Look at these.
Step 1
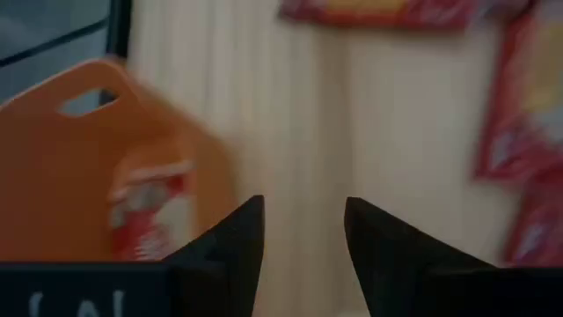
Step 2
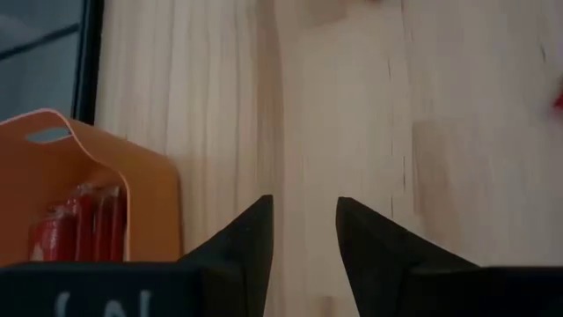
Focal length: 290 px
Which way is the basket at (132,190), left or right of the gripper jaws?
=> left
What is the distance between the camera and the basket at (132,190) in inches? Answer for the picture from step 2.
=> about 9.2 in
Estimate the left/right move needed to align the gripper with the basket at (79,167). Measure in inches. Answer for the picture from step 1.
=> left by 8.4 in
